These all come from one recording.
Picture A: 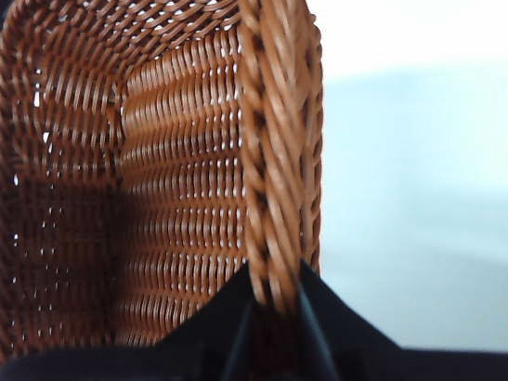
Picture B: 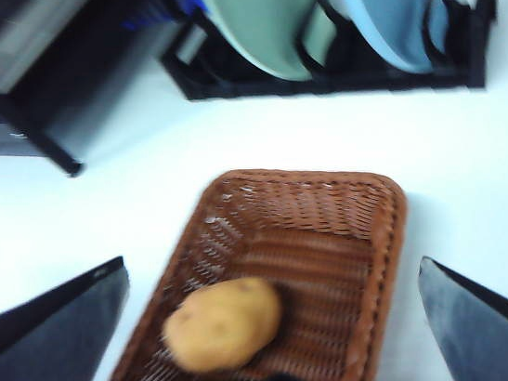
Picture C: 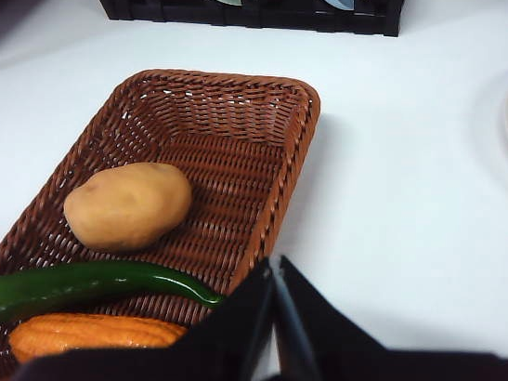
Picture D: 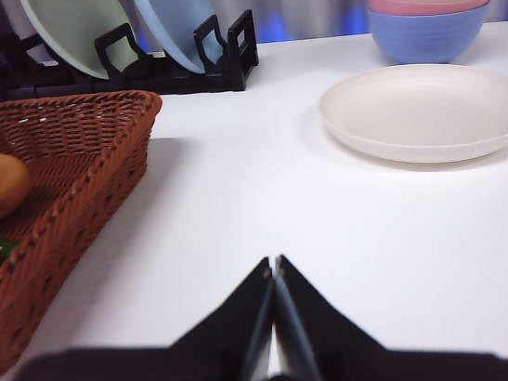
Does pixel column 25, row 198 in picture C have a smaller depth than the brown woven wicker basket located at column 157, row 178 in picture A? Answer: No.
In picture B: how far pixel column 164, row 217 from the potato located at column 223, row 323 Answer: Approximately 42.9 cm.
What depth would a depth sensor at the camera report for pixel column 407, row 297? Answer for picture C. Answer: Approximately 29.4 cm.
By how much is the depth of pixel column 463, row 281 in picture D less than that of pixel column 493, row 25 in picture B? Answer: 22.1 cm.
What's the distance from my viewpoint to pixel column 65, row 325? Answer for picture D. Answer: Approximately 26.7 cm.
